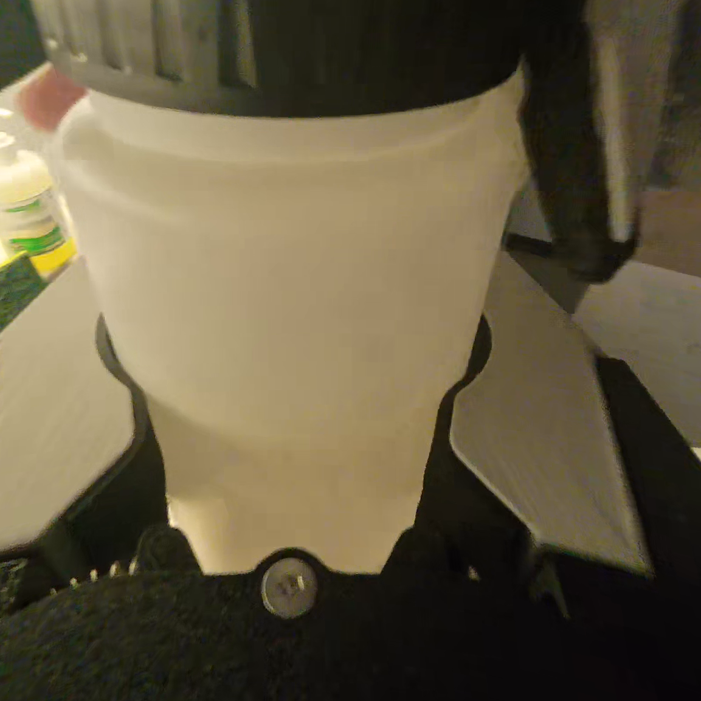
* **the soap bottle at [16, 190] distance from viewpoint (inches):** 18.8
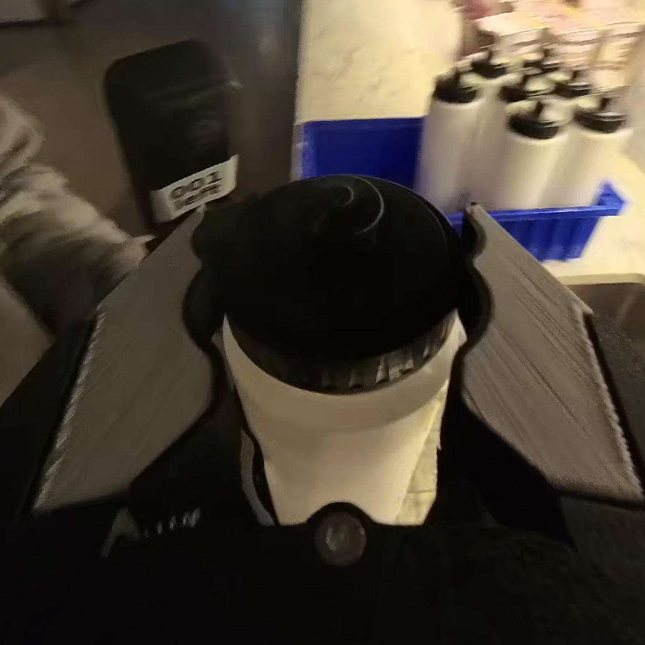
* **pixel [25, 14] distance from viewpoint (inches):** 156.8
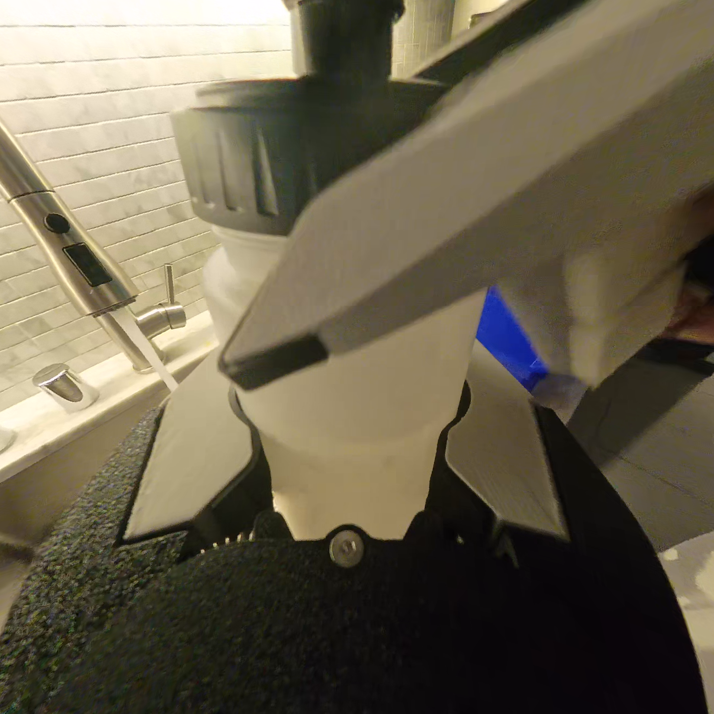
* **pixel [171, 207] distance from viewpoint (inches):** 19.3
